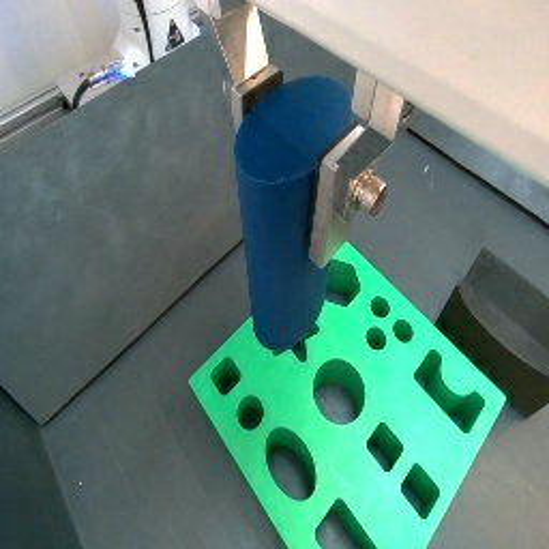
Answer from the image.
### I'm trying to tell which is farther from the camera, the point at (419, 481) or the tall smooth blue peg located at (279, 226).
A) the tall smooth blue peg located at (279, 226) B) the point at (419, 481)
B

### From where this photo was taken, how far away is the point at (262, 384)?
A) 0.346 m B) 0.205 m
A

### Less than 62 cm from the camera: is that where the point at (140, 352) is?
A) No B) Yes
B

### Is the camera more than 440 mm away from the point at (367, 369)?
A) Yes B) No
B

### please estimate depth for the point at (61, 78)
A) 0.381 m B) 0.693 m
B

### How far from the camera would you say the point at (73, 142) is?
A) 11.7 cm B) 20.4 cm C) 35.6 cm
C

